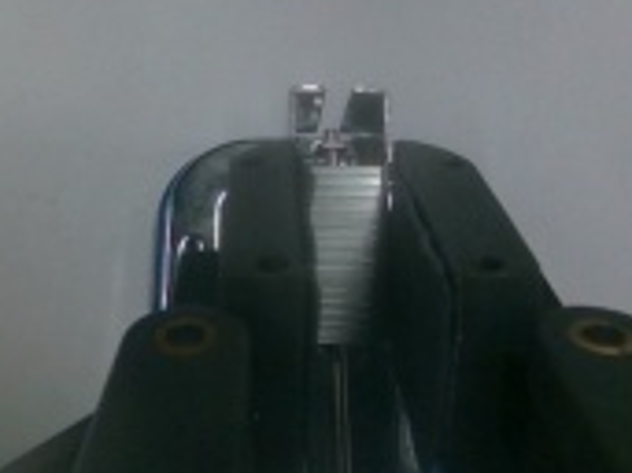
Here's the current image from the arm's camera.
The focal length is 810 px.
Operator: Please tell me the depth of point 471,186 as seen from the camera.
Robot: Roughly 9 cm from the viewpoint.
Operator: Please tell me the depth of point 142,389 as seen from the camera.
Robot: Roughly 6 cm from the viewpoint.
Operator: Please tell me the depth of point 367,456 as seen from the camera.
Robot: Roughly 9 cm from the viewpoint.
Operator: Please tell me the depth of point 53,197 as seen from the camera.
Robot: Roughly 15 cm from the viewpoint.
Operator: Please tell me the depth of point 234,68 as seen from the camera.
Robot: Roughly 17 cm from the viewpoint.
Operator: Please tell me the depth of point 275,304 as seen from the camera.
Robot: Roughly 8 cm from the viewpoint.
